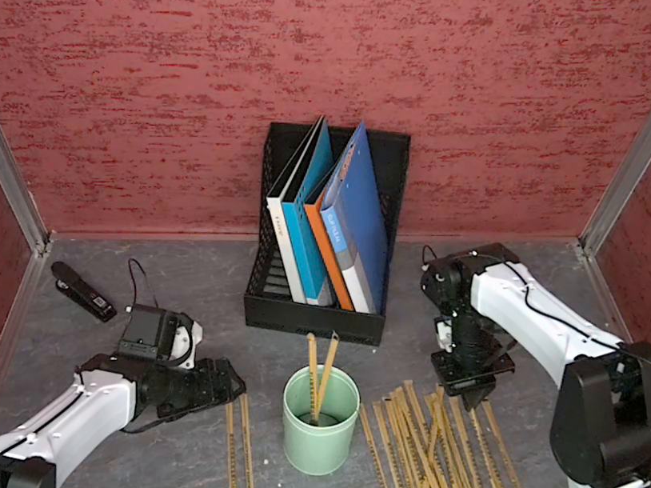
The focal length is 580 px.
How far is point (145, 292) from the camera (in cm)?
113.9
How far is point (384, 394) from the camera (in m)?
1.00
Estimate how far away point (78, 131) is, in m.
1.06
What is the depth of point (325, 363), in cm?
84.7
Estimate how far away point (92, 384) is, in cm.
61.3
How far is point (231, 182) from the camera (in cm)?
115.1
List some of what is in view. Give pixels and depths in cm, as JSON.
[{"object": "green metal cup", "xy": [324, 448], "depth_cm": 86.7}, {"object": "teal book", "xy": [302, 245], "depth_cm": 91.1}, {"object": "blue folder", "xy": [352, 193], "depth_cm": 90.7}, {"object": "orange book", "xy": [313, 208], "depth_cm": 86.9}, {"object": "black stapler", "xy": [67, 279], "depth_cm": 111.0}, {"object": "black mesh file holder", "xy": [269, 302], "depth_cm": 102.4}]
